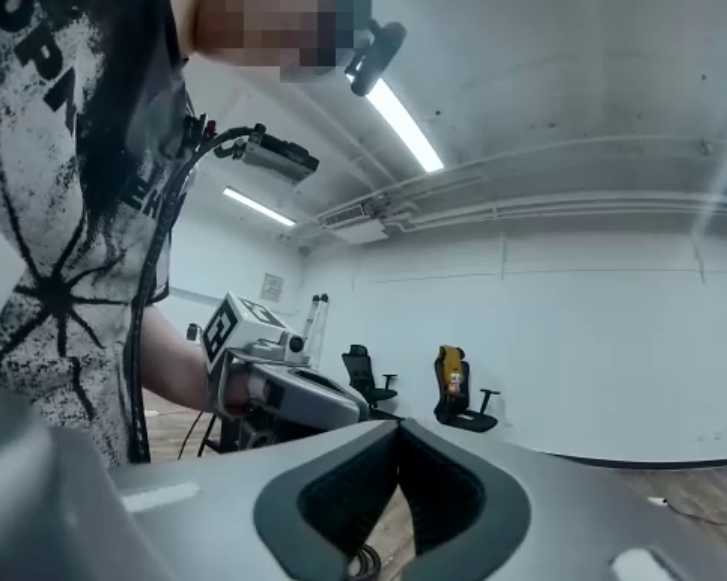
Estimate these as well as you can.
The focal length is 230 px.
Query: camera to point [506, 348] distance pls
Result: 2.32 m
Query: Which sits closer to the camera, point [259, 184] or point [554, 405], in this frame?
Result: point [554, 405]
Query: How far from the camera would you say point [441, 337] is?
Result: 2.92 m
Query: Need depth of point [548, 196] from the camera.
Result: 1.92 m
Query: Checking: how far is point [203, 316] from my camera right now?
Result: 4.24 m
